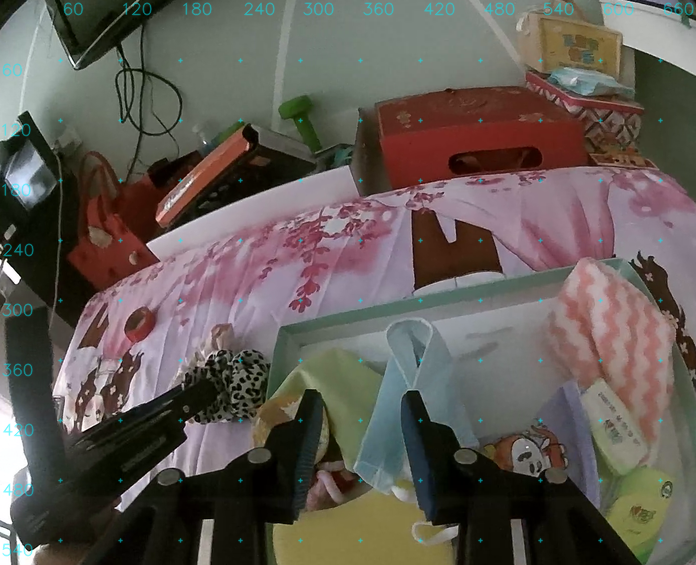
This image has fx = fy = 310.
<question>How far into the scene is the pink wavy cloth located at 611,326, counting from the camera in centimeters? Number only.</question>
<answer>11.7</answer>
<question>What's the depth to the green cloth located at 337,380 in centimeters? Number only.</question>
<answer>19.1</answer>
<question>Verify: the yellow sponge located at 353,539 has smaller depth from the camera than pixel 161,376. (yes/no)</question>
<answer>Yes.</answer>
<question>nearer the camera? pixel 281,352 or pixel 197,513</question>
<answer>pixel 197,513</answer>
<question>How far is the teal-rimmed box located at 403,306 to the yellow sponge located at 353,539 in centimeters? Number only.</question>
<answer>15.8</answer>
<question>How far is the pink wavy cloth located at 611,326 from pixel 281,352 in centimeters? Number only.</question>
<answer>22.5</answer>
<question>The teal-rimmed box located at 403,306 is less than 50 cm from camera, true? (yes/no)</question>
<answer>Yes.</answer>
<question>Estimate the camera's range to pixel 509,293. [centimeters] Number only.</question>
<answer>20.5</answer>
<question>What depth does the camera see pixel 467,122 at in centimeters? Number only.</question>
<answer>37.8</answer>
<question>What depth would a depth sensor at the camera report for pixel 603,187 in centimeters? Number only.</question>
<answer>25.8</answer>
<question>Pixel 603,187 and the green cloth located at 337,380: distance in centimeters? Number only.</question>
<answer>36.3</answer>
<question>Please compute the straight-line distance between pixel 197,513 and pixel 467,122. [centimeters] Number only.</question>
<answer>48.5</answer>
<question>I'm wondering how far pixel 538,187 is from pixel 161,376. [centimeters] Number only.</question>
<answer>47.7</answer>
